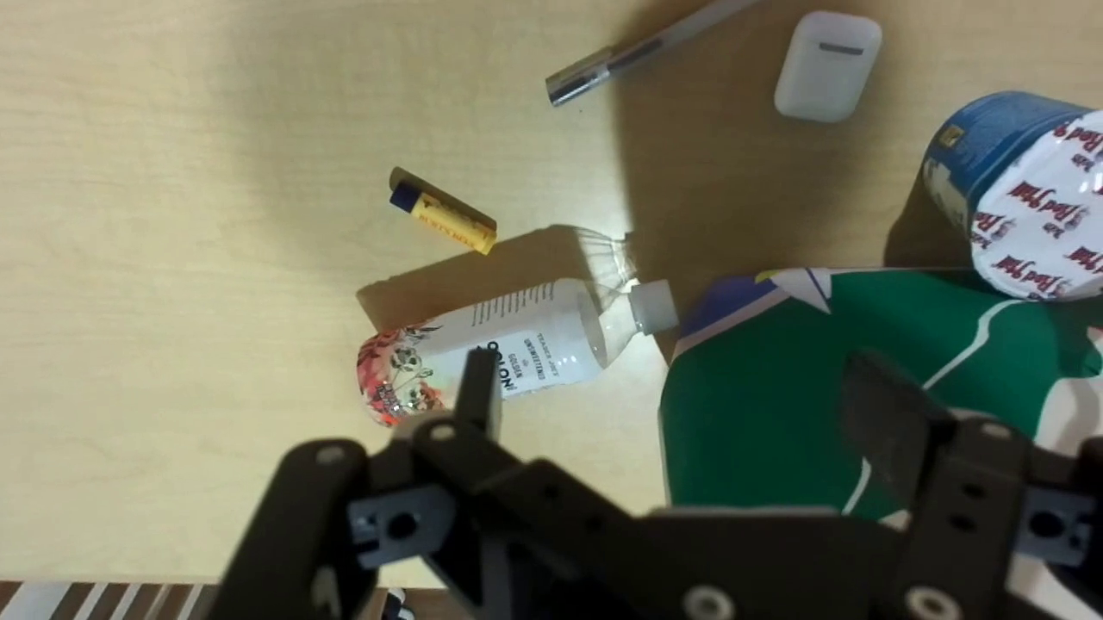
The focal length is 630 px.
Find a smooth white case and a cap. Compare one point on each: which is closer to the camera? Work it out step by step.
Smooth white case: at (837, 40), depth ≈ 31.2 cm
Cap: at (649, 295), depth ≈ 40.8 cm
Depths: 31.2 < 40.8
Closer to the camera: smooth white case
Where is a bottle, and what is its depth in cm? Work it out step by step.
Position in the image: (557, 338)
Edges: (359, 383), (673, 304)
Span in pixels = √((673 − 359)² + (383 − 304)²) = 324 px
Real span ≈ 20.6 cm
Depth = focal length × real span / span in pixels = 630 × 20.6 / 324 = 40.1 cm
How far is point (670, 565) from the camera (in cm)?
7.5
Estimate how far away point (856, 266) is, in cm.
40.4
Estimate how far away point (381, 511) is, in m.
0.111
